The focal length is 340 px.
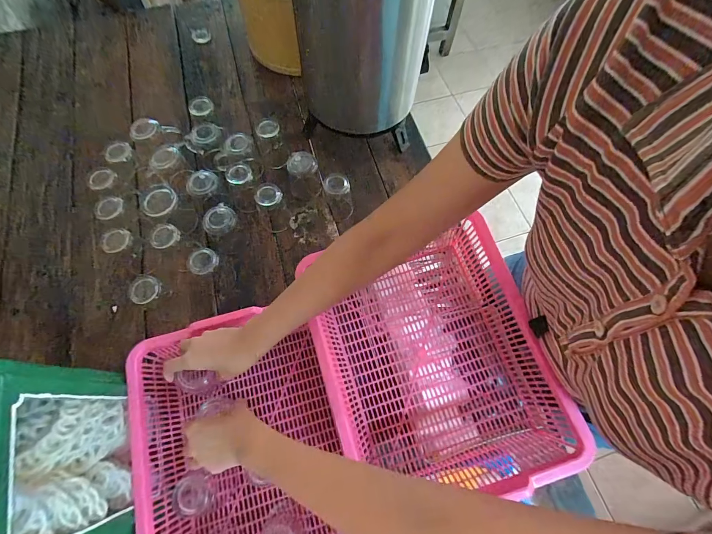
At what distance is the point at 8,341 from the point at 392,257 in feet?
2.402

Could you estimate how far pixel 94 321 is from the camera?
655 millimetres

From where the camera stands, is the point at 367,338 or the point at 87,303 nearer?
the point at 367,338

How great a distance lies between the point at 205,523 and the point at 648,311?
2.078ft

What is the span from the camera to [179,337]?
1.743ft

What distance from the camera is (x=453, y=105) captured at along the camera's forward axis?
1.728m

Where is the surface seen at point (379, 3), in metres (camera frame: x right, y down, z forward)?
(0.034, -0.386, 0.491)

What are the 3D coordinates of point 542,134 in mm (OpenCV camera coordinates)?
(126, -89, 226)

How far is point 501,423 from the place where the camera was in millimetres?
531

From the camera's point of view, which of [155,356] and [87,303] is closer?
[155,356]

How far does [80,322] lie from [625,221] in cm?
84.2

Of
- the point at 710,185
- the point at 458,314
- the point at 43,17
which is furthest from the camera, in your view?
the point at 43,17

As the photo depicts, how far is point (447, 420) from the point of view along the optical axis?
1.763 feet

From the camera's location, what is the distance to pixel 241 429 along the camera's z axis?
1.391 feet

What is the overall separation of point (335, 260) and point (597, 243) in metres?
0.257

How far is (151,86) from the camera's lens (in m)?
0.874

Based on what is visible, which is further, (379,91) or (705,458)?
(379,91)

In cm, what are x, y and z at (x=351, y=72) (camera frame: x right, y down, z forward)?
(-0.7, -34.9, 60.0)

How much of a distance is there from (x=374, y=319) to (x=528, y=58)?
446 millimetres

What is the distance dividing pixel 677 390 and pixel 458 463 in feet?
1.312

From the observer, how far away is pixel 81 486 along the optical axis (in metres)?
0.394

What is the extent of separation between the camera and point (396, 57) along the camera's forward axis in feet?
1.920

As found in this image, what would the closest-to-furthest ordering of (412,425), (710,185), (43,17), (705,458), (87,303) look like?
(710,185) → (705,458) → (412,425) → (87,303) → (43,17)
